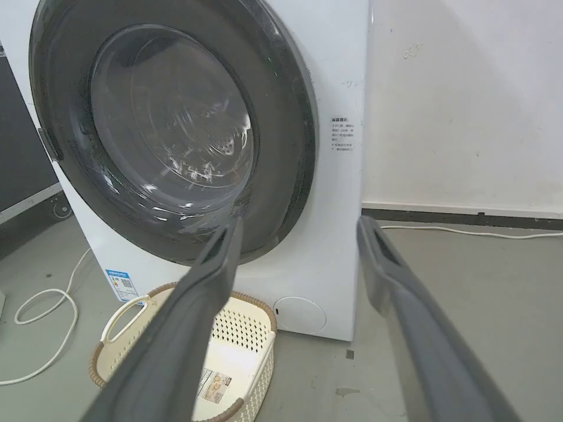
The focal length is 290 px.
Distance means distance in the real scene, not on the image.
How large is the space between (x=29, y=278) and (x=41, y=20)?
2.853ft

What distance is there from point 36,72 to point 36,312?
681 millimetres

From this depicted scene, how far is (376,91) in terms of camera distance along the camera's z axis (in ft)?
2.767

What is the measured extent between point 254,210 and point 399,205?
0.683 metres

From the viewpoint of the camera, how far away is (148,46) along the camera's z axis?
456 millimetres

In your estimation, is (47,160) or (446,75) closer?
(446,75)

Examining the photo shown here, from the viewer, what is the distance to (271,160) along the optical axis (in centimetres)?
41.9

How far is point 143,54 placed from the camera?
46.7 cm

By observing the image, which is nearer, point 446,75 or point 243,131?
point 243,131

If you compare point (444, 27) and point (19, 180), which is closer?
point (444, 27)

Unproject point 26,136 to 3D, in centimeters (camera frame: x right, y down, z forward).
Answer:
(-95.4, -28.0, 110.7)

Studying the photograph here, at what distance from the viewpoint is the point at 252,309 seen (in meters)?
0.572

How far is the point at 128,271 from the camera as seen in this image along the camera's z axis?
27.28 inches

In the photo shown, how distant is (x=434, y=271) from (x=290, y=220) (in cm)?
56.7

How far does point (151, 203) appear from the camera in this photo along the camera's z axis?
1.859 feet

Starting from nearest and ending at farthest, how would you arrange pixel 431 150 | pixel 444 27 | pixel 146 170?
1. pixel 146 170
2. pixel 444 27
3. pixel 431 150

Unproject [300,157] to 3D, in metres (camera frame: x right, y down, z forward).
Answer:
(0.027, -0.072, 0.391)

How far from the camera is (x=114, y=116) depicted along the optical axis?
1.773 ft

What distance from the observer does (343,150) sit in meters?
0.416

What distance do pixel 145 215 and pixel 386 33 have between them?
76.1 cm

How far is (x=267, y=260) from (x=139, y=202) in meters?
0.268

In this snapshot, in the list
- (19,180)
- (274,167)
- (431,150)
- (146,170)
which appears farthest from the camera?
(19,180)

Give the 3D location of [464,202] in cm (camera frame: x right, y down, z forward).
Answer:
(59.8, -2.9, 90.6)
